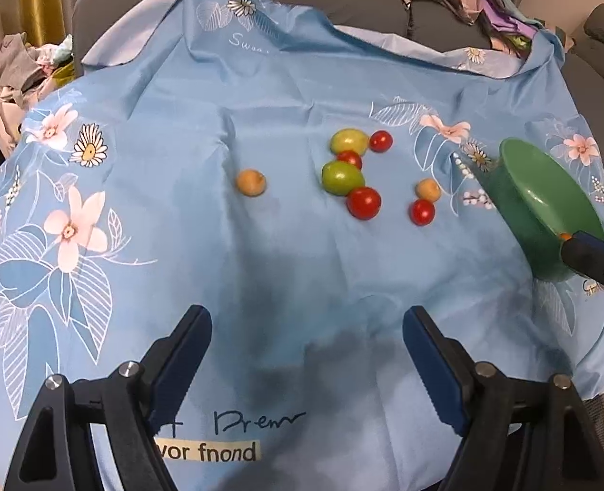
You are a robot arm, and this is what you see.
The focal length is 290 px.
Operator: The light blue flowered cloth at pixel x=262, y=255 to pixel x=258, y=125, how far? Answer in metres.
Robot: Roughly 0.170 m.
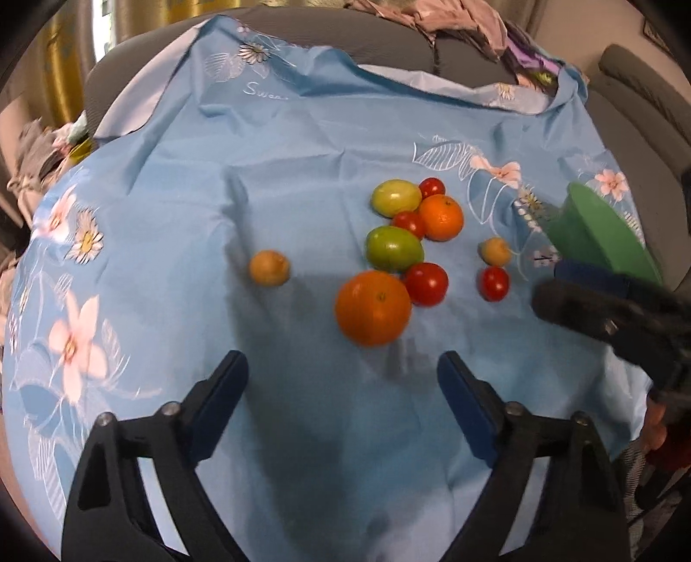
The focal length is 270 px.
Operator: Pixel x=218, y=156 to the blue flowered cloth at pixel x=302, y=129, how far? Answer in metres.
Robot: Roughly 0.097 m.
